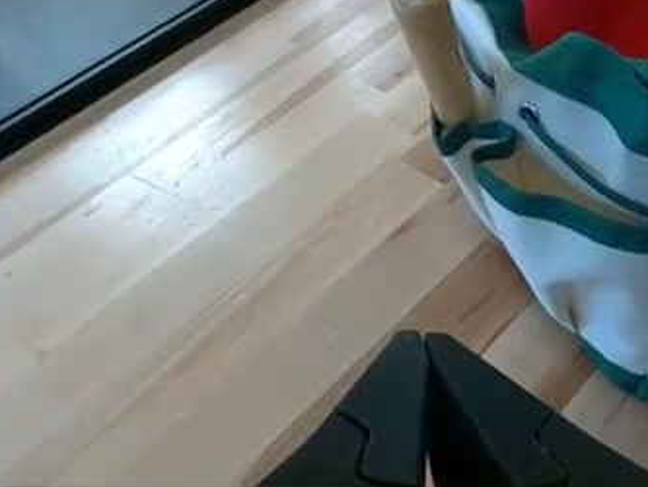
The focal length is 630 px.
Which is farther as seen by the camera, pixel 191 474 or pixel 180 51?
pixel 180 51

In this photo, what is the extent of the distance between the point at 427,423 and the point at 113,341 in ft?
0.97

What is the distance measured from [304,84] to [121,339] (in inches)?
9.04

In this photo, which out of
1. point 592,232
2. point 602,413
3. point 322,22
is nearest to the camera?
point 592,232

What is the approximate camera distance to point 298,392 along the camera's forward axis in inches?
12.13

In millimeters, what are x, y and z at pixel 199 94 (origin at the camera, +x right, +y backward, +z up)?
(-93, -484, 112)

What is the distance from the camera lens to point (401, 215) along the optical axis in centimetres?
36.9

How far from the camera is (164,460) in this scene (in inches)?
11.73

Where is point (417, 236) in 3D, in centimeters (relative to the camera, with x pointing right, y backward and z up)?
(5.3, -35.6, 0.4)

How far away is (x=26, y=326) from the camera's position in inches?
14.48

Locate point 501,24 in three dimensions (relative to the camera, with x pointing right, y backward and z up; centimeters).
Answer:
(6.8, -24.0, 8.4)

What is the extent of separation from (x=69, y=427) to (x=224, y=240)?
132 mm

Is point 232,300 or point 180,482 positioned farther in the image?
point 232,300

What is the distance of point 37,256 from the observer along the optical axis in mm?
403

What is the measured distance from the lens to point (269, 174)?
0.41 metres

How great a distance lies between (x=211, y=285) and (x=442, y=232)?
135mm

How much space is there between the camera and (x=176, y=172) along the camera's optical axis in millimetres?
431

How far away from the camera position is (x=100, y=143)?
1.533 feet

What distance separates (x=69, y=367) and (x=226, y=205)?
13.1cm

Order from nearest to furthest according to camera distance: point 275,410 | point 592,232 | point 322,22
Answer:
point 592,232 < point 275,410 < point 322,22

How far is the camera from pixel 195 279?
36.7 centimetres

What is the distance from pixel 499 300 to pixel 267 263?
131 millimetres
